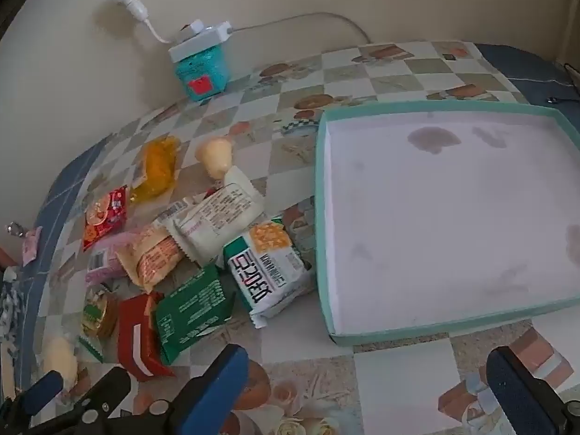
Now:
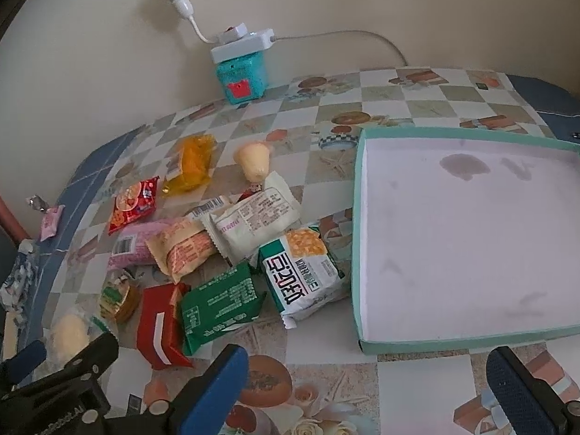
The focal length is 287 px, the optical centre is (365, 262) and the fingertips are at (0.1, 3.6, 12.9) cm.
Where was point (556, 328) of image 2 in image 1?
[542, 304]
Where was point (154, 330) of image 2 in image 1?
[133, 343]
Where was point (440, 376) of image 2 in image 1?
[420, 363]
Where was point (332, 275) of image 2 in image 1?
[298, 267]
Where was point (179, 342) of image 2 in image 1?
[157, 352]
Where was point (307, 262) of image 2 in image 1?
[272, 257]
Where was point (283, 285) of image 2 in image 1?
[249, 283]
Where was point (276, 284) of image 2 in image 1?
[243, 283]
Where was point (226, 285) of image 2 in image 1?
[195, 290]
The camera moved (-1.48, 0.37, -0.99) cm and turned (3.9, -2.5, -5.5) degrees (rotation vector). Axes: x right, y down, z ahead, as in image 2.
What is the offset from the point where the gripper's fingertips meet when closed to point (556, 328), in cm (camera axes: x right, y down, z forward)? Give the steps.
In image 1: (542, 304)
Lens distortion: too large to triangulate
Depth by eye ≈ 16.8 cm
Right of the camera ≈ 13.6 cm
Down from the camera ≈ 4.7 cm
Offset = (right, down, depth) - fingertips = (13.6, 4.7, 16.8) - (0.1, 3.6, 12.9) = (13.5, 1.1, 3.9) cm
Is that point where the fingertips would close? no
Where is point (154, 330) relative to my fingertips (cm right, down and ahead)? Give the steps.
In image 1: (133, 343)
Lens distortion: too large to triangulate
Depth by eye ≈ 18.1 cm
Right of the camera ≈ -16.9 cm
Down from the camera ≈ 5.5 cm
Offset = (right, down, depth) - fingertips = (-16.9, 5.5, 18.1) - (0.1, 3.6, 12.9) = (-17.0, 1.9, 5.2) cm
Is that point where the fingertips would close? no
